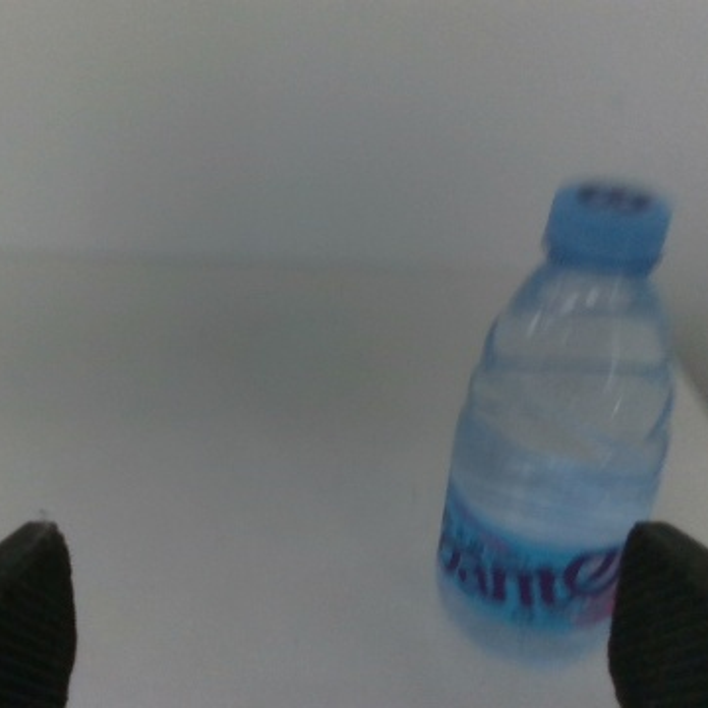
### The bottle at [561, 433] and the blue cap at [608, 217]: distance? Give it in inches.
I'd say 2.6 in.

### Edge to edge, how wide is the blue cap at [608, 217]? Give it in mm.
It's about 30 mm across.

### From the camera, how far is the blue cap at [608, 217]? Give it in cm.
Depth: 23.1 cm.

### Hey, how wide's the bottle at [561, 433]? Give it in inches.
Somewhere near 2.3 in.

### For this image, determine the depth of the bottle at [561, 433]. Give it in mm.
It's roughly 259 mm from the lens.

